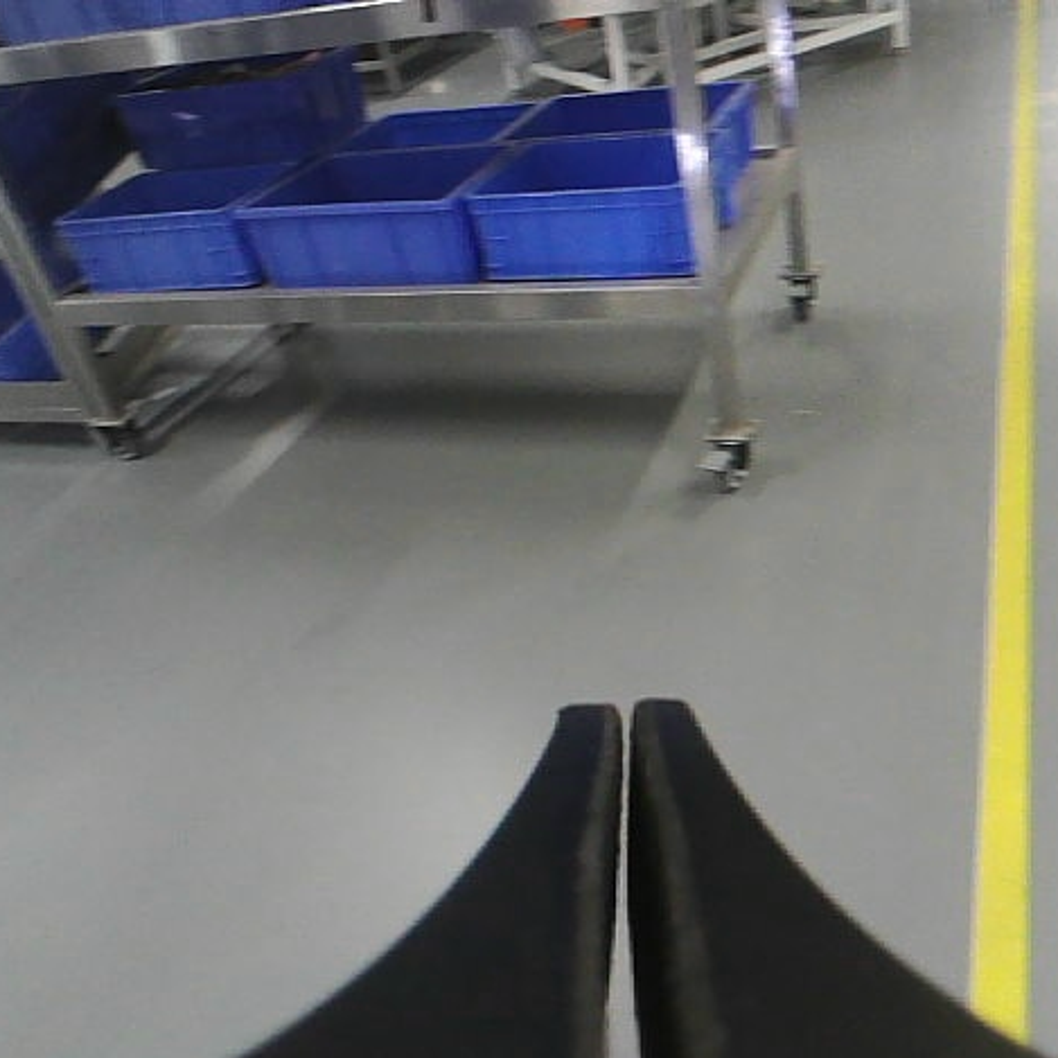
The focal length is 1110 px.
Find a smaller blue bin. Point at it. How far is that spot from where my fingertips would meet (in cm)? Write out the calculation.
Where the fingertips would meet: at (621, 782), depth ≈ 12.0 cm
Smaller blue bin: at (434, 125), depth ≈ 249.1 cm
Forward = object depth - fingertip depth = 249.1 - 12.0 = 237.1 cm
Right of the fingertips ≈ -41.3 cm
Down from the fingertips ≈ -87.5 cm
Distance = √(forward² + right² + down²) = √(237.1² + (-41.3)² + (-87.5)²) = 256.1 cm
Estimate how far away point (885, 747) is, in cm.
145.7
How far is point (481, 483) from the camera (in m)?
2.206
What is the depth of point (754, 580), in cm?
180.2
